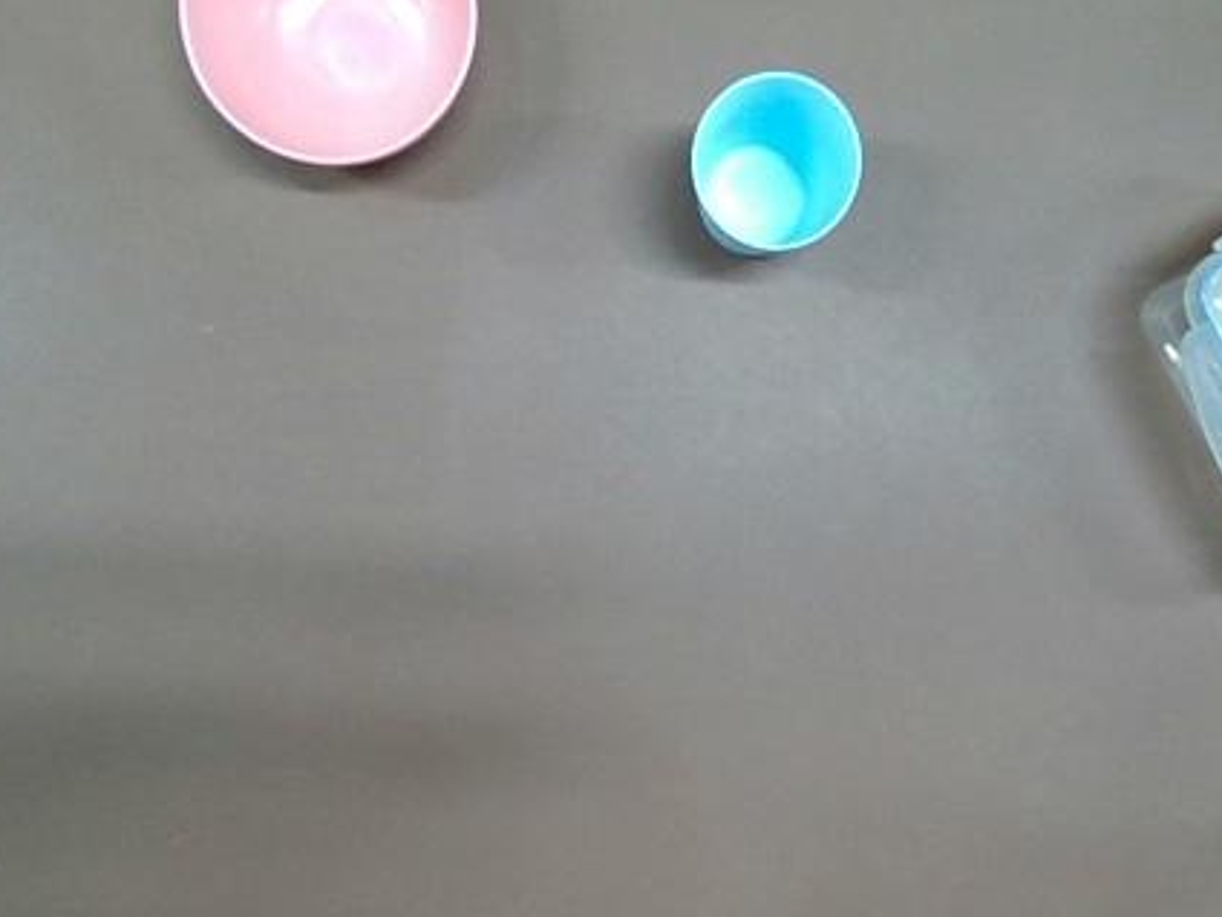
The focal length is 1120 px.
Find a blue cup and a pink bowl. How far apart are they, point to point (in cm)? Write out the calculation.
Blue cup: at (776, 148), depth ≈ 56.1 cm
Pink bowl: at (327, 15), depth ≈ 53.8 cm
Gap across the image ≈ 22.8 cm
Depth gap = 56.1 - 53.8 = 2.3 cm
Total distance = √(gap across the image² + depth gap²) = √(22.8² + 2.3²) = 22.9 cm
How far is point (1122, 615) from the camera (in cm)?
60.7
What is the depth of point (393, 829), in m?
0.61
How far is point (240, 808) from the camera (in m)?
0.60
